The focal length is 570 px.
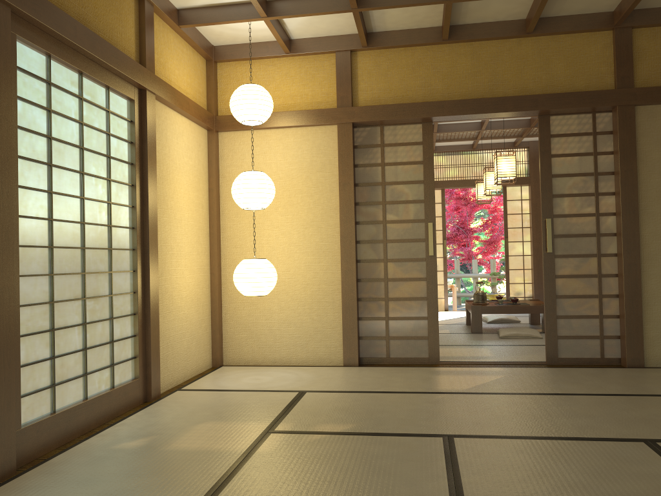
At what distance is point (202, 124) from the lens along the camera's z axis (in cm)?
517

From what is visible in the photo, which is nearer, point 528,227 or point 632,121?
point 632,121

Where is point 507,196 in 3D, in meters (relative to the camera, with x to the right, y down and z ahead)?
(3.19, -0.94, 10.35)

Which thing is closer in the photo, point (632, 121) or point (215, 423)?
point (215, 423)

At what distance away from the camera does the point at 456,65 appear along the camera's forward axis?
16.9ft

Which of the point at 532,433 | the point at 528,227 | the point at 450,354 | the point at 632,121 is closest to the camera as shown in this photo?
the point at 532,433

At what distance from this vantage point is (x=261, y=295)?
465 cm

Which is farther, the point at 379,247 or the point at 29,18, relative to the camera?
the point at 379,247

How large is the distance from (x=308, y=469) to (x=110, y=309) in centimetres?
179

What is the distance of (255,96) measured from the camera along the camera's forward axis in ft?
15.0

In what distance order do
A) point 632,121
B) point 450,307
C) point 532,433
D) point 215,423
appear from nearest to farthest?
1. point 532,433
2. point 215,423
3. point 632,121
4. point 450,307

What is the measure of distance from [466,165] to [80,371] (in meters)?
8.34

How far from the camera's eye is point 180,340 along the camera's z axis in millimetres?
4685

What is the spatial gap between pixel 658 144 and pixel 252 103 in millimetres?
3445

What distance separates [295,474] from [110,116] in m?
2.54

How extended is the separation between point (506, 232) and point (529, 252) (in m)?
0.55

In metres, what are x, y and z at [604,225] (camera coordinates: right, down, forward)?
(2.42, -0.20, 5.06)

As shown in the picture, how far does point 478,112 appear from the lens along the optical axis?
505 centimetres

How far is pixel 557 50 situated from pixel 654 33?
802 mm

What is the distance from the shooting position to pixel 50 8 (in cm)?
302

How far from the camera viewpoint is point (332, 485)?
244cm

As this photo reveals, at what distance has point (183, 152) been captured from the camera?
4.86 m

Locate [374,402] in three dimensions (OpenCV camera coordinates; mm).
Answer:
(298, 1038, 3860)
